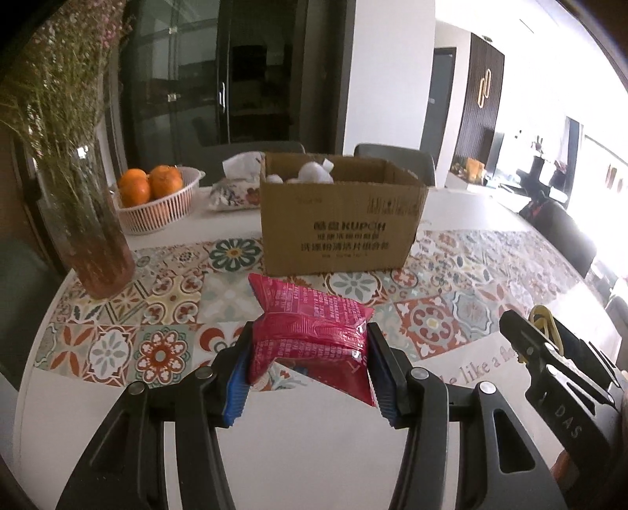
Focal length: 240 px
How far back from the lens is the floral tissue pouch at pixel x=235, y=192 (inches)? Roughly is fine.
20 inches
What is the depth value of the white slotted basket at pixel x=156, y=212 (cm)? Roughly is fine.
43 centimeters
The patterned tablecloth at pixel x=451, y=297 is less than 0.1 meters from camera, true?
No
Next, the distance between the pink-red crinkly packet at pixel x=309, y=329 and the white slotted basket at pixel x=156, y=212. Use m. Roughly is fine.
0.49 meters
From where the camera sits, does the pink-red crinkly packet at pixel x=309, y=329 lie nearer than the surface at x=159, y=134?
Yes
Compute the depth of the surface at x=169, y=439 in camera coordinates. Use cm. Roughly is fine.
17 centimeters
